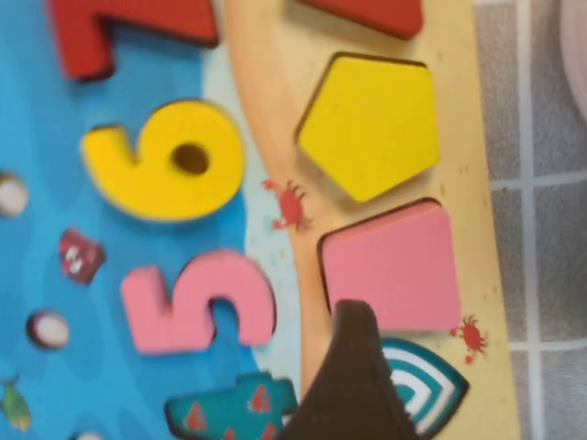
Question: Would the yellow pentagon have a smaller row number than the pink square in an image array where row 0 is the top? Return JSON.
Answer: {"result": "yes"}

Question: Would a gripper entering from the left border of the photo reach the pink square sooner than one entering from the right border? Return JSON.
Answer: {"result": "no"}

